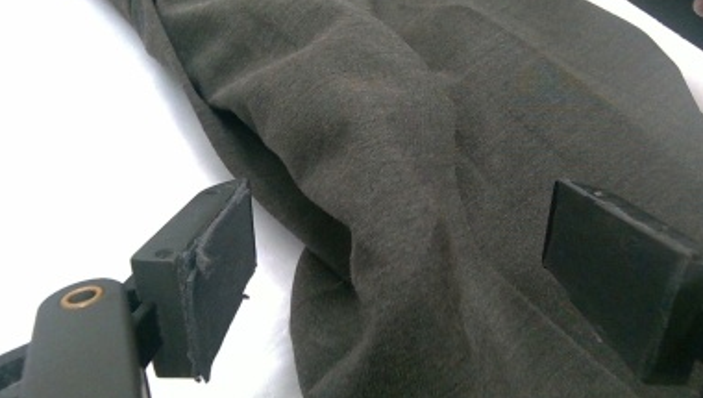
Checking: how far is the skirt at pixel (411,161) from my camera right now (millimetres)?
121 mm
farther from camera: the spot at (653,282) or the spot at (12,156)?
The spot at (12,156)
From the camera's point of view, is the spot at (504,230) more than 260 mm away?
Nope
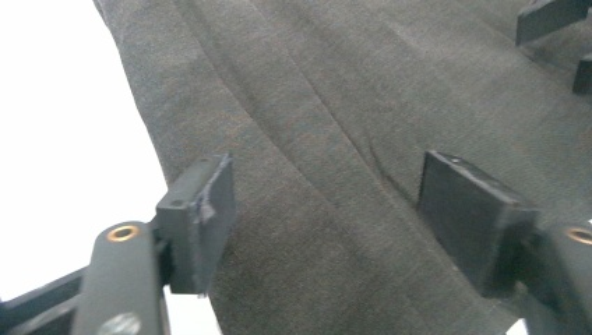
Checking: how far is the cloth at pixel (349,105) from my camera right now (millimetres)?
164 mm
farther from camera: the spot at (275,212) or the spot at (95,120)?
The spot at (95,120)
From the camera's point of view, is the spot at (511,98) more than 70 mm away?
Yep
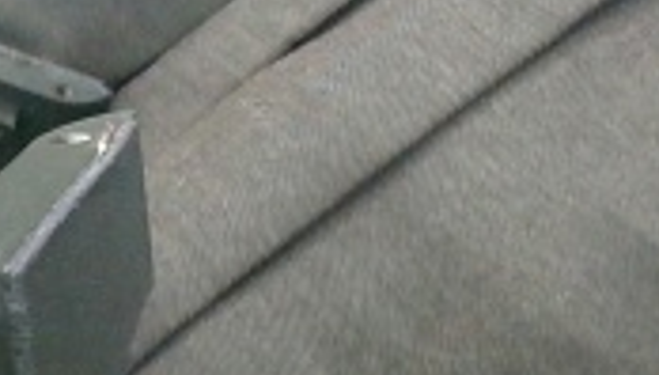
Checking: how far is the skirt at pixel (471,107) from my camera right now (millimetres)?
140 mm
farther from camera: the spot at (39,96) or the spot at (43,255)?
The spot at (39,96)
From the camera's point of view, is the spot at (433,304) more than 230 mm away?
Nope
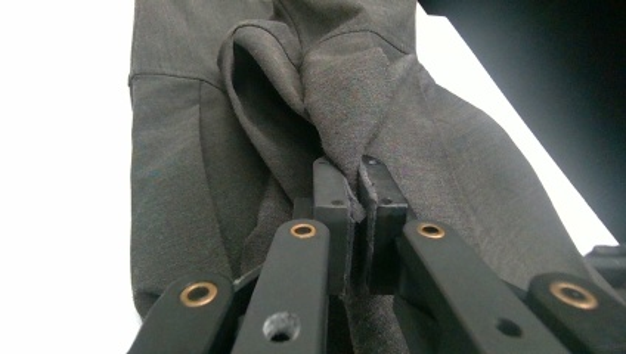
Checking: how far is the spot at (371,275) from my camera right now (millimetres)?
84 mm
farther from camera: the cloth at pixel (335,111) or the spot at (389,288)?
The cloth at pixel (335,111)
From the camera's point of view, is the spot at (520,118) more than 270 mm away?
Yep
